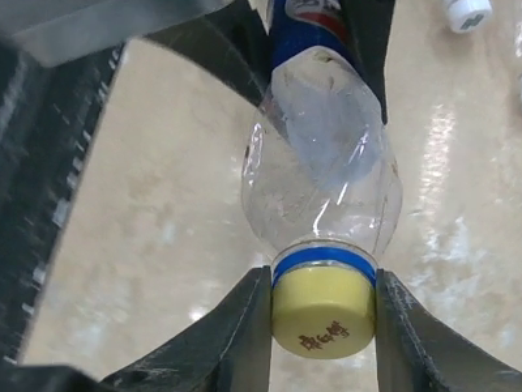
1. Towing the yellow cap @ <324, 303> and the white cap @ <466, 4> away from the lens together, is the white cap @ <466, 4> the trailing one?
no
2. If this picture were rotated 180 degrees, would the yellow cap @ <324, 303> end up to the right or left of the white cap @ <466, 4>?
right
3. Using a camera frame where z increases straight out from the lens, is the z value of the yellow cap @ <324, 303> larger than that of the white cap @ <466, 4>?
no
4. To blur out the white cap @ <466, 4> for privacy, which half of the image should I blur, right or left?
right
